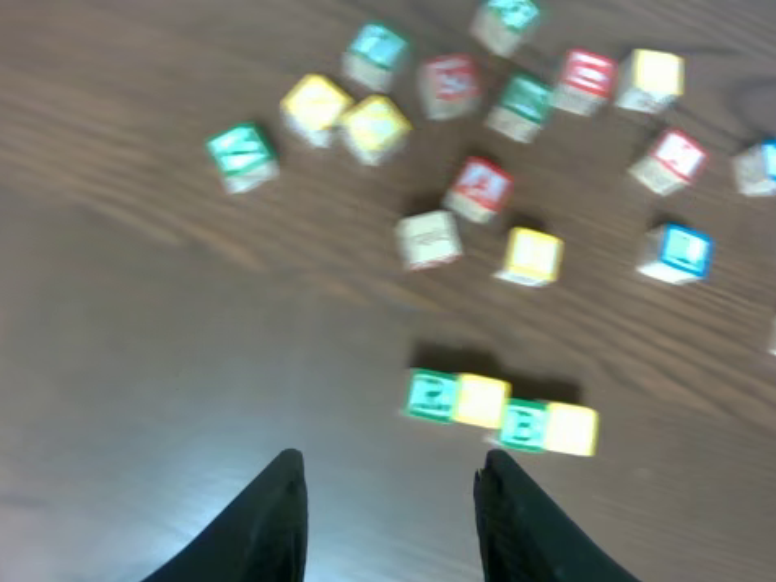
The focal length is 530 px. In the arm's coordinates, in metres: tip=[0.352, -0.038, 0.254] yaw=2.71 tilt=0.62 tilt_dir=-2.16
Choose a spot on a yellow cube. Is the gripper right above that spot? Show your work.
Yellow cube: pixel (573, 420)
Going straight down, the gripper lands at: (340, 403)
Offset right in the picture: about 0.147 m
Offset up in the picture: about -0.008 m
Picture right, in the arm's axes = (cos(yaw), sin(yaw)) = (cos(2.71), sin(2.71)) = (-0.908, 0.418)
Picture up, in the arm's axes = (-sin(yaw), cos(yaw)) = (-0.418, -0.908)
Move = offset right * picture right + offset up * picture up = 0.147 * (-0.908, 0.418) + (-0.008) * (-0.418, -0.908) = (-0.130, 0.069) m
New position = tip + move = (0.352, -0.038) + (-0.130, 0.069) = (0.222, 0.031) m
Length of the move = sqrt((-0.130)^2 + 0.069^2) = 0.147 m
Lined up (within 0.02 m)? 0.147 >= 0.02, so no
